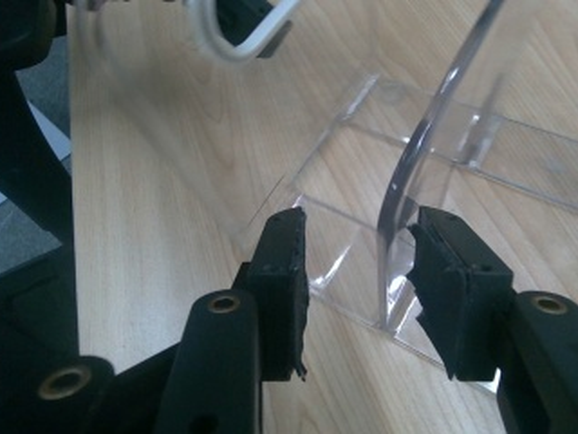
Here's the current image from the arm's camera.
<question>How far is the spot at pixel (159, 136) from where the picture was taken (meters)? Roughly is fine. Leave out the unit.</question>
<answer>0.27</answer>
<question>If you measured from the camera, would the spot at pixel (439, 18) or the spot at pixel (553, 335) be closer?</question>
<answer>spot at pixel (553, 335)</answer>
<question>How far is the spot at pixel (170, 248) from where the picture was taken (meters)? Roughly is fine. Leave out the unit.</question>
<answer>0.23</answer>
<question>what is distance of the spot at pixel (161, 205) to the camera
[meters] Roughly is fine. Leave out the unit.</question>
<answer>0.24</answer>
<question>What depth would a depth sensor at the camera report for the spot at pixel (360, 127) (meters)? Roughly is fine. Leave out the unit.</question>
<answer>0.24</answer>
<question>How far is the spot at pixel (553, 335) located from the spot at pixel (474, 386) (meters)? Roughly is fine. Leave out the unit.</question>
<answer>0.12</answer>
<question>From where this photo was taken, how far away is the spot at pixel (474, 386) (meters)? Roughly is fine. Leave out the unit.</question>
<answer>0.16</answer>
